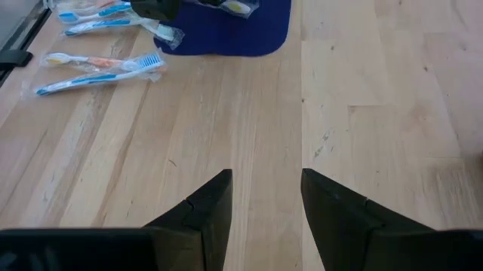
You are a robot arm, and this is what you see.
sideways and up-down fingertip shift to the blue-accented toothbrush at (69, 17) (cm; positive means right and down) = (-28, -10)
the blue-accented toothbrush at (69, 17) depth along approach from the fingertips (cm) = 32
